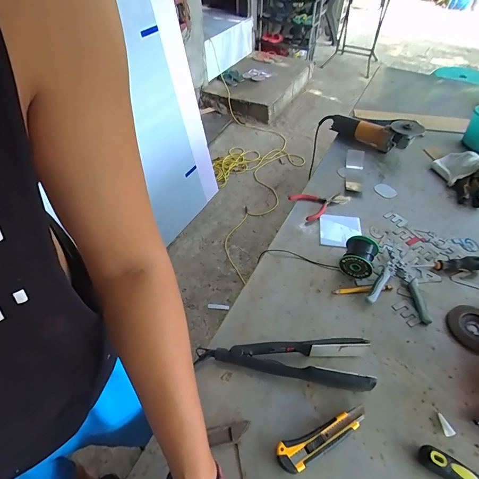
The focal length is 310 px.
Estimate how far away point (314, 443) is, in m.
0.481
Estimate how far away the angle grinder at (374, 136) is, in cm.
103.4
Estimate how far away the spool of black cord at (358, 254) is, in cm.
70.1
